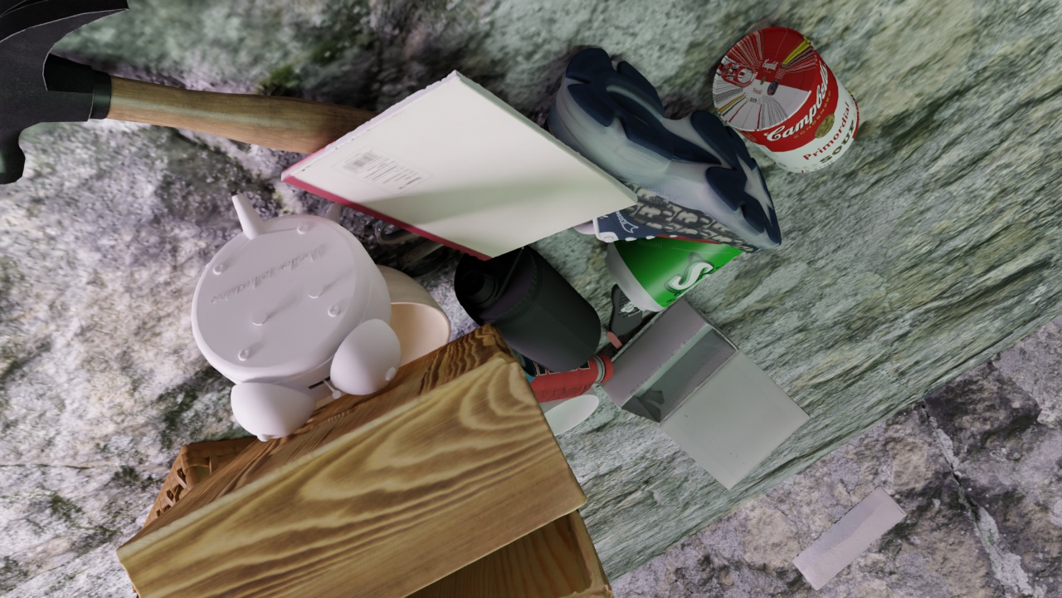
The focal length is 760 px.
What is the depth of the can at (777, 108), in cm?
65.0
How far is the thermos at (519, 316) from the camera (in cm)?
73.2
